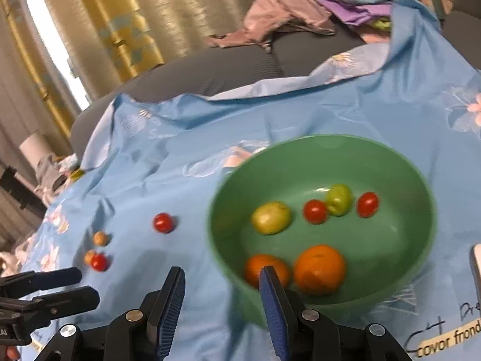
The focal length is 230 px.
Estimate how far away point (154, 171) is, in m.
0.451
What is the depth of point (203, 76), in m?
0.562
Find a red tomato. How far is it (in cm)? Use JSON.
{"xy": [315, 210], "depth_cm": 23.8}
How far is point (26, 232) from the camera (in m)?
1.593
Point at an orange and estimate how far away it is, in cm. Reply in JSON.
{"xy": [319, 269], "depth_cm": 17.2}
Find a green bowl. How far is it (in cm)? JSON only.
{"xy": [385, 249], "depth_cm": 18.5}
